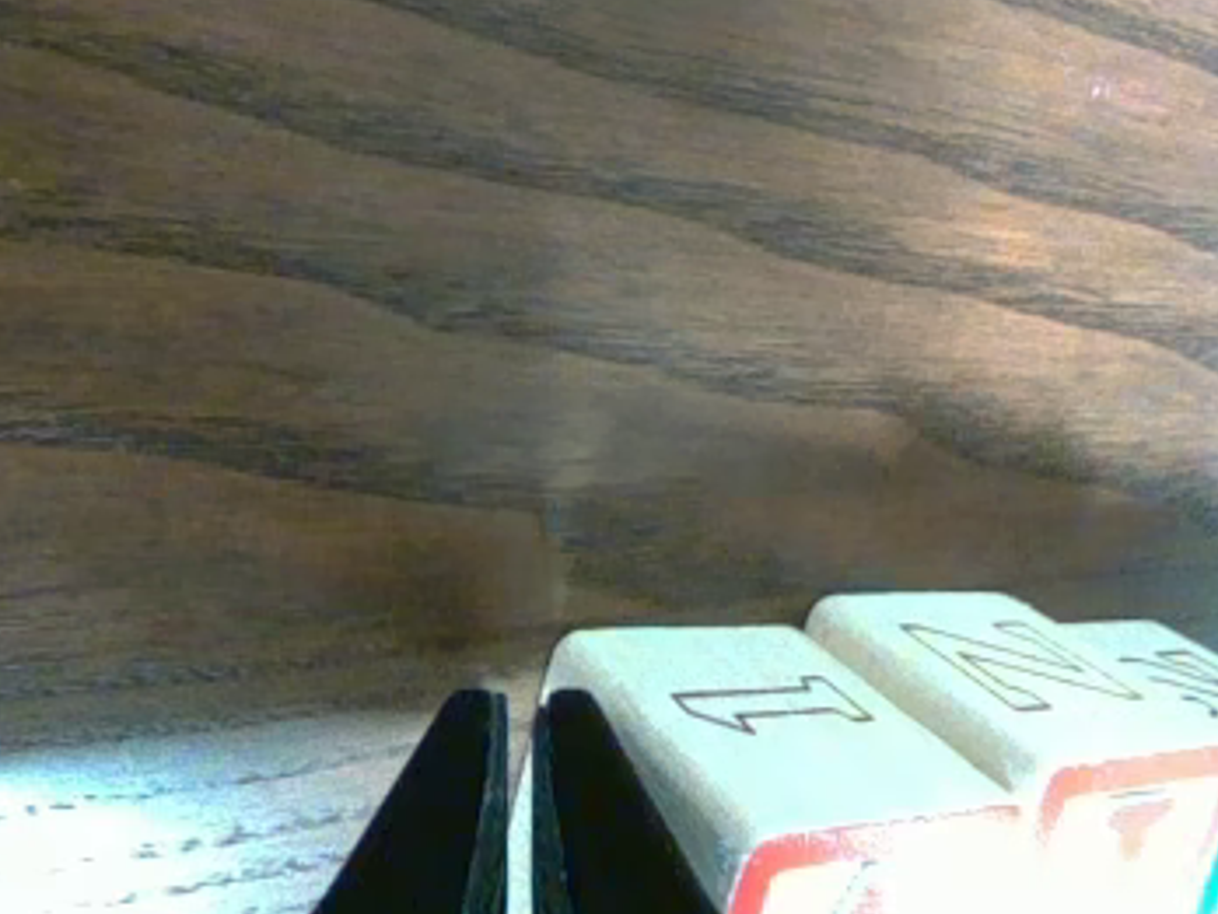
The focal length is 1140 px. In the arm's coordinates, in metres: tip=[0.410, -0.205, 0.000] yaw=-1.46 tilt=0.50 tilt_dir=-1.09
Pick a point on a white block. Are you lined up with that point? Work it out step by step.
White block: pixel (1121, 775)
Spot straight below the gripper: (459, 695)
Error right in the picture: about 0.052 m
Error up in the picture: about -0.005 m
Picture right, in the arm's axes = (cos(yaw), sin(yaw)) = (cos(-1.46), sin(-1.46)) = (0.111, -0.994)
Picture up, in the arm's axes = (-sin(yaw), cos(yaw)) = (0.994, 0.111)
Move = error right * picture right + error up * picture up = 0.052 * (0.111, -0.994) + (-0.005) * (0.994, 0.111) = (0.001, -0.052) m
Goal = tip + move = (0.410, -0.205) + (0.001, -0.052) = (0.411, -0.257) m
Distance to move = sqrt(0.001^2 + (-0.052)^2) = 0.052 m
Lined up (within 0.02 m)? 0.052 >= 0.02, so no
